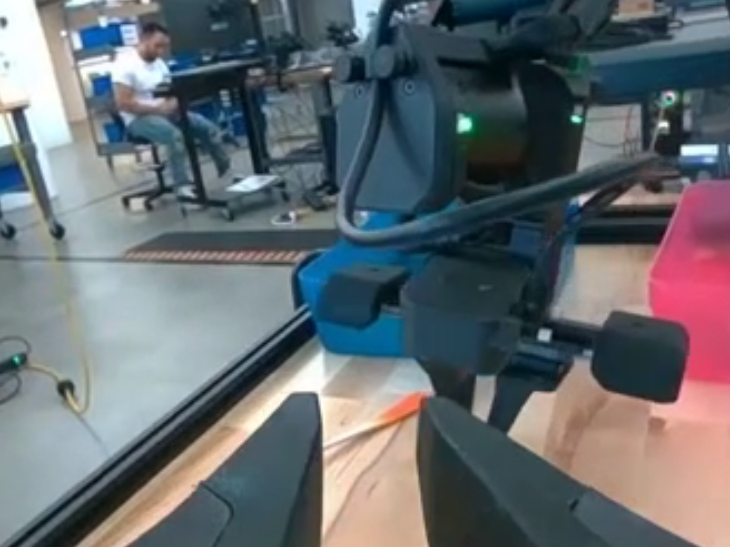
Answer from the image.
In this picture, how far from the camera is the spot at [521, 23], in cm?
33.2 cm.
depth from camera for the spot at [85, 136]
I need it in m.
5.708 m.
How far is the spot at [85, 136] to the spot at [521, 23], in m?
5.948 m.
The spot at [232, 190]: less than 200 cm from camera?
No.
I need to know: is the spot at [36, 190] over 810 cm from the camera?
No.
